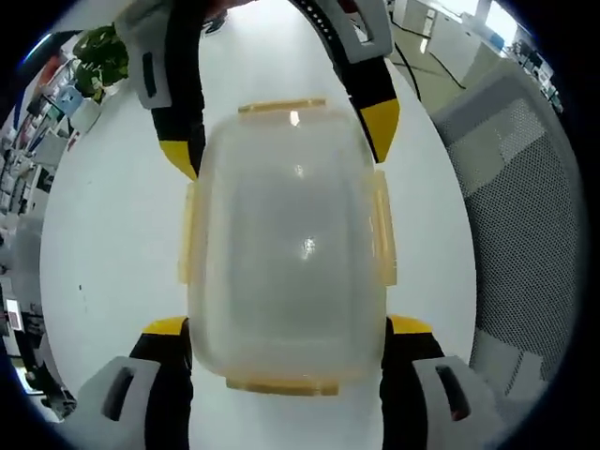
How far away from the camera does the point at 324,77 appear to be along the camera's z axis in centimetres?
22.6

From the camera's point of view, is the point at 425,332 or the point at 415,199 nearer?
the point at 425,332

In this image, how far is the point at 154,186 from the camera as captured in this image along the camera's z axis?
21.1 centimetres

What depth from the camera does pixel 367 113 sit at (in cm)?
8.1

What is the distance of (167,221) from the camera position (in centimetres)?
19.4

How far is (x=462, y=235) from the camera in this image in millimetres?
155

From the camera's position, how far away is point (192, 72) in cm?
6.7

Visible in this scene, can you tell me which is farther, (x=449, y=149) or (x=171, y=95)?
(x=449, y=149)

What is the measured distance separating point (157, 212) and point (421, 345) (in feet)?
0.90

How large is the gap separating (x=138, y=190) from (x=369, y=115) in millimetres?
294

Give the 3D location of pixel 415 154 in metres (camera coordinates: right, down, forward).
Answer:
(0.134, -0.082, 0.182)

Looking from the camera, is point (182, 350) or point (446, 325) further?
point (446, 325)

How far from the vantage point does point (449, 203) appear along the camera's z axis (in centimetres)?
16.5

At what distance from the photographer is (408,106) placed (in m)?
0.20

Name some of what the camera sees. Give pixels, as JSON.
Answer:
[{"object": "box", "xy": [286, 244]}, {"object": "table", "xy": [103, 234]}]

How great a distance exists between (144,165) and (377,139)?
0.31 meters

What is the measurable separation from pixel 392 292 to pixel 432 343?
9.1 centimetres

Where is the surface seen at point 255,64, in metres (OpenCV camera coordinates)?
(-0.071, -0.284, 0.254)
